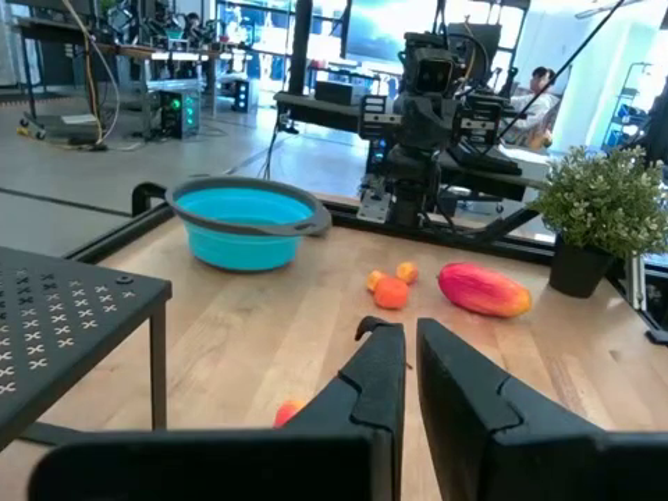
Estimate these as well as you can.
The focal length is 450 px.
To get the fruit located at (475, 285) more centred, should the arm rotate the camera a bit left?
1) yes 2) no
2

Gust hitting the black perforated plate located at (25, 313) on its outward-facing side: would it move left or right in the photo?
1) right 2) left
1

